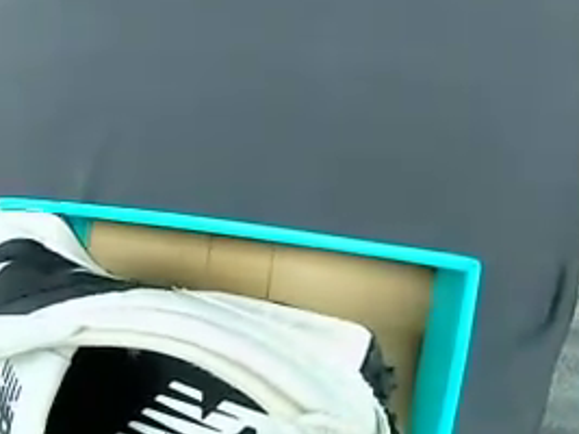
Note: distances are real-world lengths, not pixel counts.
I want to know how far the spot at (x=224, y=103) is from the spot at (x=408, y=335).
~11.1 inches.

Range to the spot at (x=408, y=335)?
~15.1 inches.

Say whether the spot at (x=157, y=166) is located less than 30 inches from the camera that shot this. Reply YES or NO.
YES.

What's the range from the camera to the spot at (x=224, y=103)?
~17.5 inches.

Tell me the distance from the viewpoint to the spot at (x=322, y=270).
~15.9 inches.

